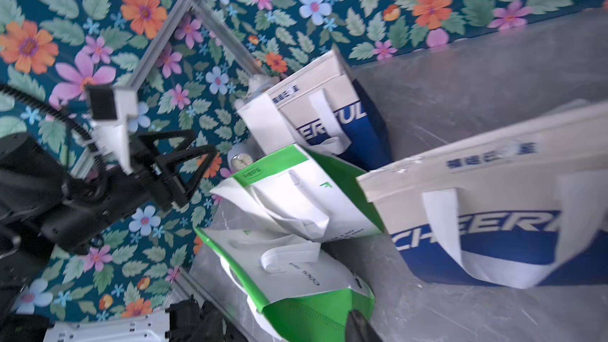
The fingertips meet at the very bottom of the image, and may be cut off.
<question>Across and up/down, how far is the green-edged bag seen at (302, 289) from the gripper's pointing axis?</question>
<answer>2.9 centimetres to the right / 14.2 centimetres down</answer>
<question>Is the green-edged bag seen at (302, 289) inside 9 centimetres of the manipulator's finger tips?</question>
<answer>no</answer>
